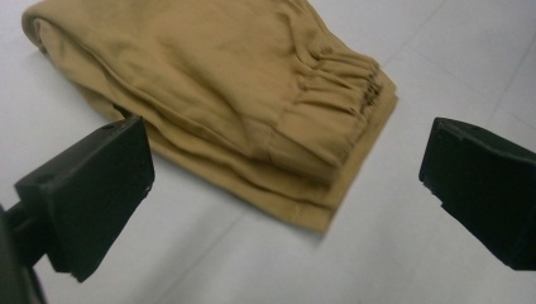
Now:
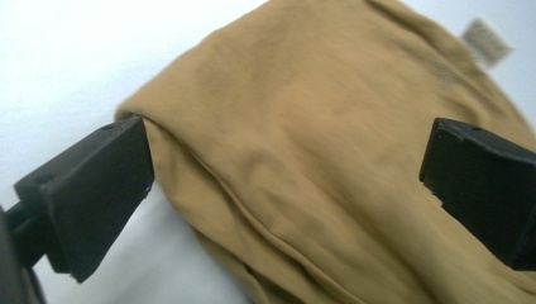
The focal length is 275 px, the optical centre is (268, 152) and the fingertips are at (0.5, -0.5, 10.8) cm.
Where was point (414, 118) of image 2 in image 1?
[251, 26]
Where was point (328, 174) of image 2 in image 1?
[177, 55]
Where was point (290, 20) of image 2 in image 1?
out of view
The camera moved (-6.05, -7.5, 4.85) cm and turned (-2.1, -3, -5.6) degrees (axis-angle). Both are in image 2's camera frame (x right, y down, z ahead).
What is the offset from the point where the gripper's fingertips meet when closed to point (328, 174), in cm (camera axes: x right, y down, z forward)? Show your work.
Same point in image 1: (177, 55)
Lens distortion: small
Without the rotation = (177, 55) rotated by (2.1, 3, 5.6) degrees = (202, 37)
Parallax in y = 37 − 174 = -137 px
Pixels from centre = 37 − 152 = -115 px
Depth = (focal length × move down − pixels from centre × move ahead) / parallax = (275 × (-7.5) − (-115) × 4.85) / (-137) = (-2062.5 − (-557.75)) / (-137) = -1504.75 / (-137) = 11.0 cm
Right of the camera = (x − centre x) × depth / focal length = (328 − 268) × 11.0 / 275 = 2.4 cm
Down from the camera = (y − centre y) × depth / focal length = (174 − 152) × 11.0 / 275 = 0.9 cm
Offset = (right, down, depth) − fingertips = (2.4, 0.9, 11.0) − (0.5, -0.5, 10.8) = (1.9, 1.4, 0.2) cm
Between the fingers? maybe
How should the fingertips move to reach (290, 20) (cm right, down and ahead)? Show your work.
Same point in image 1: out of view, so can't triangulate
Estimated depth ≈ 16.1 cm
Right of the camera = (x − centre x) × depth / focal length = (290 − 268) × 16.1 / 275 = 1.3 cm
Down from the camera = (y − centre y) × depth / focal length = (20 − 152) × 16.1 / 275 = -7.7 cm
Offset = (right, down, depth) − fingertips = (1.3, -7.7, 16.1) − (0.5, -0.5, 10.8) = (0.8, -7.2, 5.3) cm
Between the fingers? no
